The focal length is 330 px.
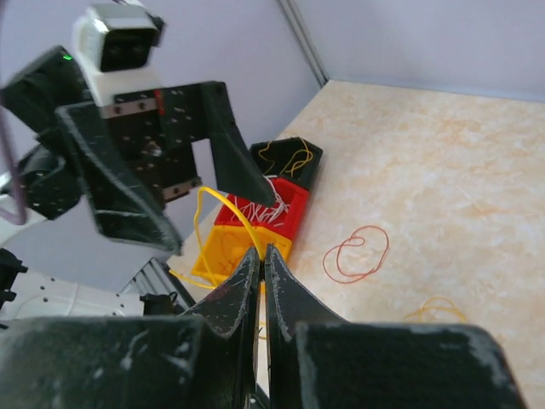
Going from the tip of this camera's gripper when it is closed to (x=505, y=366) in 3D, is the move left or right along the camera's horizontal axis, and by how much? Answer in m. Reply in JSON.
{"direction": "right", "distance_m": 0.026}

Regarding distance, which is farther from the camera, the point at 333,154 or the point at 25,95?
the point at 333,154

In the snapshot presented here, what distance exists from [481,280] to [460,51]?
0.451m

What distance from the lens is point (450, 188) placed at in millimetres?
592

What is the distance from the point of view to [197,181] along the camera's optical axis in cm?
32.3

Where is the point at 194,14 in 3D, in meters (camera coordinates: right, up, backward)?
(-0.178, 0.439, -0.755)

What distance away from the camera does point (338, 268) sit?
2.004 feet

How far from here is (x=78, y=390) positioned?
0.029m

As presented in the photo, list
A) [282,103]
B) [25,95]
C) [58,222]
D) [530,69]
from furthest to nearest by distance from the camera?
[282,103] → [58,222] → [530,69] → [25,95]

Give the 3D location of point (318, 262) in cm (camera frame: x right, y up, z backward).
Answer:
(8.7, -10.6, -64.0)

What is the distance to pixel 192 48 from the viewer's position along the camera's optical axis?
2.557ft

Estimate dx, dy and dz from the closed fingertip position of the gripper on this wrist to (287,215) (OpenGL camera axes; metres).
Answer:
(0.035, 0.004, -0.540)

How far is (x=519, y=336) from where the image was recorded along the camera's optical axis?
42.4cm

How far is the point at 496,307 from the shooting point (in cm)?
45.4

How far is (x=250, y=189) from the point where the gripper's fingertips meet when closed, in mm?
150

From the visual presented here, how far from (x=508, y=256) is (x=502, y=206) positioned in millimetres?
88

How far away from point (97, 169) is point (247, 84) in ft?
2.392

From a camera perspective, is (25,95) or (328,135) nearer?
(25,95)

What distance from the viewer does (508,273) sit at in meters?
0.469

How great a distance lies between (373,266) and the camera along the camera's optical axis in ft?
1.904

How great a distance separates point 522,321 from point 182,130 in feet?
1.572

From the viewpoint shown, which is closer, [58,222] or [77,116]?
[77,116]

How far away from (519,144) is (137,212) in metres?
0.634

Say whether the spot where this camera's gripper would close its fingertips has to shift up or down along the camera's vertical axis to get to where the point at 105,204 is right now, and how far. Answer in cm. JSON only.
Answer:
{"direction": "up", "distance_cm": 2.2}

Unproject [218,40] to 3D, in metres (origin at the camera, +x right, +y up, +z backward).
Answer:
(-0.132, 0.406, -0.808)

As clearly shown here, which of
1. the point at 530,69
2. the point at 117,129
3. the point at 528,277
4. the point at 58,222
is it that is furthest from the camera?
the point at 58,222

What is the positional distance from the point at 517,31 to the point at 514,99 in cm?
12.8
